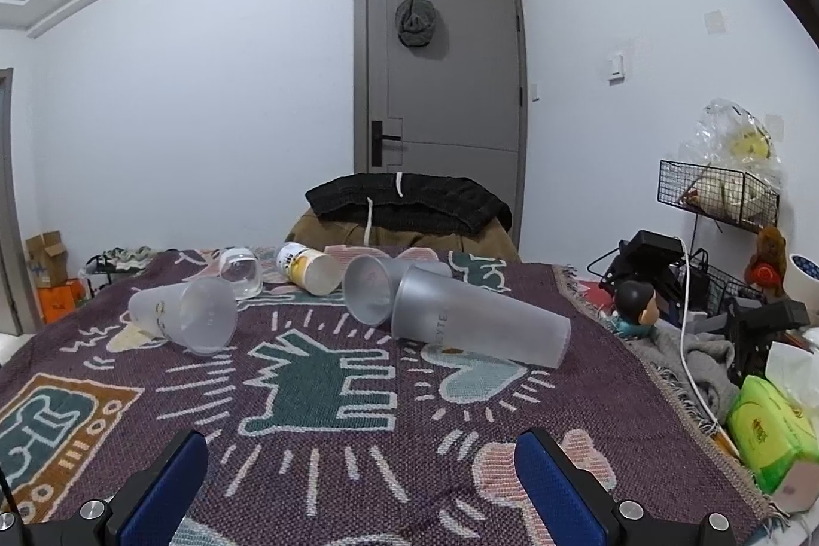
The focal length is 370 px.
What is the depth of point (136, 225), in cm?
191.6
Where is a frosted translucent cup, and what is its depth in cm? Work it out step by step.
Pixel: (435, 309)
Opposite edges: (475, 352), (488, 289)
Apparent span = √((488 − 475)² + (352 − 289)²) = 64 px
True span ≈ 6.9 cm
Distance from the camera = focal length × true span ÷ apparent span = 370 × 6.9 ÷ 64 = 39.9 cm
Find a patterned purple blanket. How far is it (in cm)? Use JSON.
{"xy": [362, 498], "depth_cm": 22.6}
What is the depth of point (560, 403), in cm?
30.4
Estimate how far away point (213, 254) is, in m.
0.68
